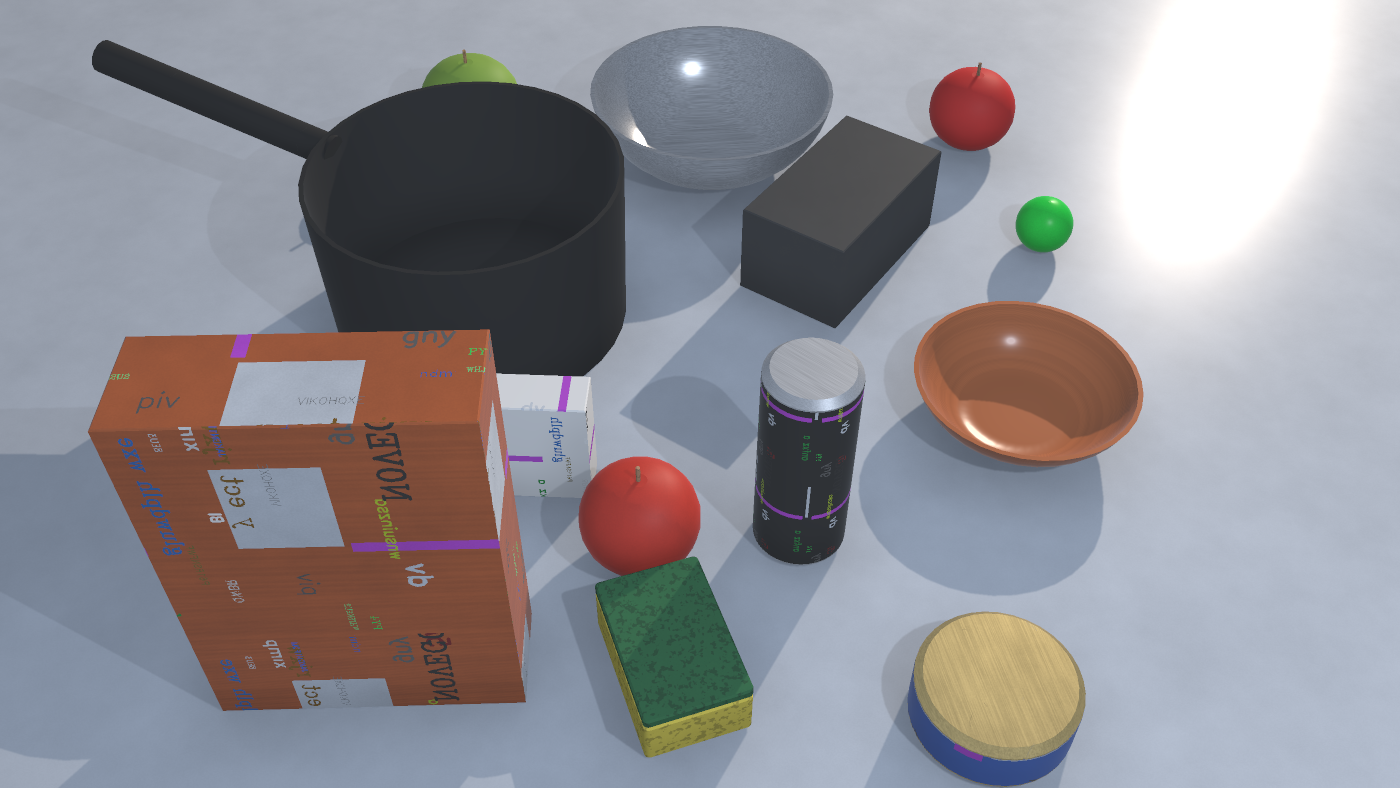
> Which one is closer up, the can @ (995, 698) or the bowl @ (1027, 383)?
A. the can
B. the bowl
A
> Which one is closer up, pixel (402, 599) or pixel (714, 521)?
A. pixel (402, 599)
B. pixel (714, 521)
A
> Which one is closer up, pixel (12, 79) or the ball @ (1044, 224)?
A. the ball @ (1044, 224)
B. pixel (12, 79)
A
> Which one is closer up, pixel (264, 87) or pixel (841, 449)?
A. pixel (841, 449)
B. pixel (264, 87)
A
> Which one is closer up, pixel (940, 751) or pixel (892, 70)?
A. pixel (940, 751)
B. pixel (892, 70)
A
